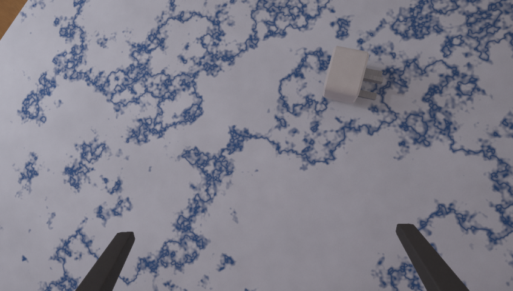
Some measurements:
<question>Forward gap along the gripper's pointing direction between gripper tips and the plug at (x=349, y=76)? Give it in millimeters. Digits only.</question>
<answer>191</answer>
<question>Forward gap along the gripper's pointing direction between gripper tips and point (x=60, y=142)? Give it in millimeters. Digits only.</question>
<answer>246</answer>
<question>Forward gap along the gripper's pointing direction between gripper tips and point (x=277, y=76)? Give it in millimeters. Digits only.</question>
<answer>244</answer>
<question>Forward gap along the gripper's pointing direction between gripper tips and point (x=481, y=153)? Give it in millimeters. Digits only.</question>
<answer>172</answer>
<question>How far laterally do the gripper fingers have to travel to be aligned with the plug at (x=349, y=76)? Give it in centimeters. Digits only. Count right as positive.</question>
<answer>8.1</answer>
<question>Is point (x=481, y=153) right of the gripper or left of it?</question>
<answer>right</answer>
